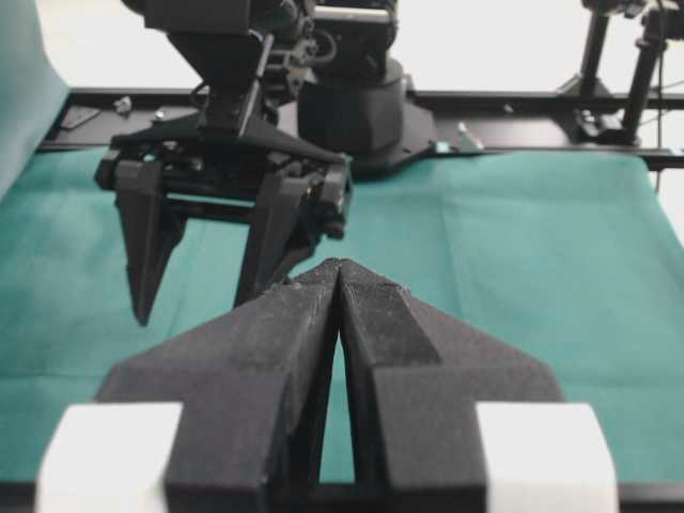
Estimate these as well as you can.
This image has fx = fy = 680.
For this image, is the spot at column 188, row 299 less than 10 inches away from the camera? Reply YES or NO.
NO
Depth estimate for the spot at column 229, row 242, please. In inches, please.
21
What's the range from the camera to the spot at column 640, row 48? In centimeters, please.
70
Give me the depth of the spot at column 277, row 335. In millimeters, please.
72
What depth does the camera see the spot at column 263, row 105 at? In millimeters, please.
351
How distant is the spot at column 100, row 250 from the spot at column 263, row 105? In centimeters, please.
25
